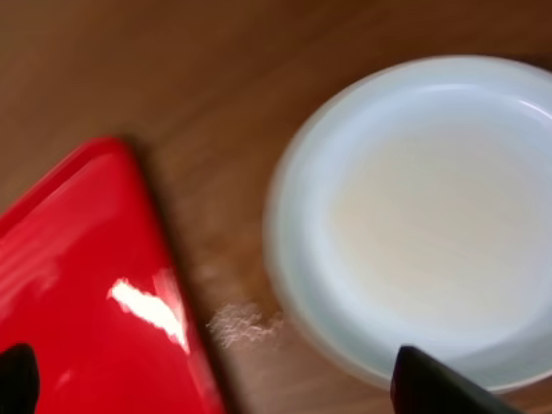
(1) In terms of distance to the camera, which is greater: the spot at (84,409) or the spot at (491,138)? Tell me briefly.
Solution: the spot at (84,409)
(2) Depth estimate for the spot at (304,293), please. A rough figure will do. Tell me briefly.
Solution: About 291 millimetres from the camera.
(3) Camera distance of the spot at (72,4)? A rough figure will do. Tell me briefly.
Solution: The spot at (72,4) sits about 452 millimetres away.
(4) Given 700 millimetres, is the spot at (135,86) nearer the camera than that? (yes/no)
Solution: Yes.
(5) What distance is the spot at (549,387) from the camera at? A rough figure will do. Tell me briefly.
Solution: Maybe 247 millimetres.
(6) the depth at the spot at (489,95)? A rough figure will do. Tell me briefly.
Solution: It's about 270 millimetres away.
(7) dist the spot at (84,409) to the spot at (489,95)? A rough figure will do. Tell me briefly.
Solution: Around 405 millimetres, point to point.
